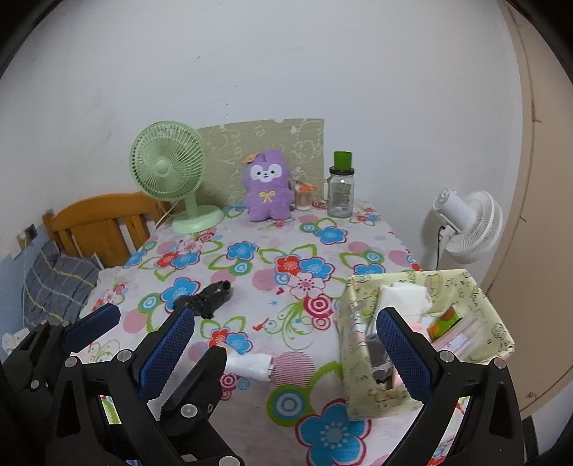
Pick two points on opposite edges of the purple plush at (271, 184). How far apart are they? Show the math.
Real size ≈ 12.5 cm
Endpoints: (245, 188), (288, 183)
Apparent size = sqrt((288 - 245)^2 + (188 - 183)^2) = 43 px
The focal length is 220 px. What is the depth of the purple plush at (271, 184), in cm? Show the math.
Distance from the camera = focal length * real size / apparent size = 220 * 12.5 / 43 = 64.0 cm
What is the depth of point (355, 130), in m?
0.62
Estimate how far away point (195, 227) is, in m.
0.60
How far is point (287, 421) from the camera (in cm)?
19.4
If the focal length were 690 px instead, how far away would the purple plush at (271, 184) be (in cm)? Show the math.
Distance from the camera = focal length * real size / apparent size = 690 * 12.5 / 43 = 200.6 cm
